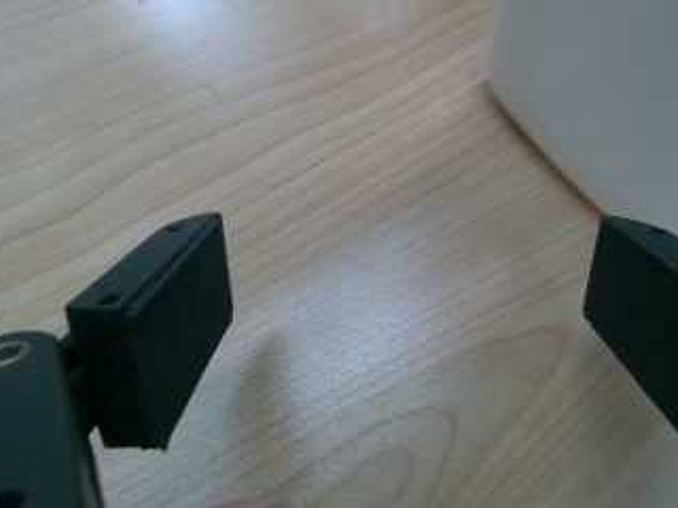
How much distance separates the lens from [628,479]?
0.316ft

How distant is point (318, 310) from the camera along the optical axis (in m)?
0.124

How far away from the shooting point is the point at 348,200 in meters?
0.142

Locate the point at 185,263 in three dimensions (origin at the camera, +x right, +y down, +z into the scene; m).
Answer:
(-0.027, 0.002, 0.084)

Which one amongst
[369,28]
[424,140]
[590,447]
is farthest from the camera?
[369,28]

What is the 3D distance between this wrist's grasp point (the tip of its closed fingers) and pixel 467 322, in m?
0.032

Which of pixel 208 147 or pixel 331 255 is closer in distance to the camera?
pixel 331 255

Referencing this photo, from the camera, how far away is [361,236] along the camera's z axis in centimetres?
13.5

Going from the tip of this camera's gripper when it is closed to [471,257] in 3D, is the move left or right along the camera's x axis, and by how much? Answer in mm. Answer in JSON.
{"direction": "right", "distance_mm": 23}

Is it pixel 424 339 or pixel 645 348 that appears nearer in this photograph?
pixel 645 348

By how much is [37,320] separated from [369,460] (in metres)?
0.095

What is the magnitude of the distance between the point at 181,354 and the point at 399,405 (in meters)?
0.053

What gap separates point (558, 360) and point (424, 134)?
85mm

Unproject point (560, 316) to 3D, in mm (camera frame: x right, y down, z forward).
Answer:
(59, 17, 117)

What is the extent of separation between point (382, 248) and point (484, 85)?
0.080m

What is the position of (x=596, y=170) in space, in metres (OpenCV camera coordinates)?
(0.078, -0.025, 0.132)

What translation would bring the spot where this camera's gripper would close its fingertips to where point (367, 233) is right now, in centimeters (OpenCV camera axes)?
(-0.7, -0.1, 2.9)

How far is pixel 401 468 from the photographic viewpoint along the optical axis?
0.335ft

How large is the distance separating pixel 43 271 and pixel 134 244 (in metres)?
0.025

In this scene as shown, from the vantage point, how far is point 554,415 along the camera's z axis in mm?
105

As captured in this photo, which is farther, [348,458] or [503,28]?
[503,28]

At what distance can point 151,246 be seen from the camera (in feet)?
0.287

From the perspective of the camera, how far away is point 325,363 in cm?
11.6

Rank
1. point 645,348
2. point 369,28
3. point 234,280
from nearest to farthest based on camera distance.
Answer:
point 645,348
point 234,280
point 369,28

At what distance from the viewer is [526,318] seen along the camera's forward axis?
0.118 metres

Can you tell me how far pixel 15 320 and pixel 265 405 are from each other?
2.84 inches

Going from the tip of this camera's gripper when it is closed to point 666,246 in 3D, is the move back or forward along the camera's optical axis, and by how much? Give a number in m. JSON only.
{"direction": "back", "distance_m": 0.028}
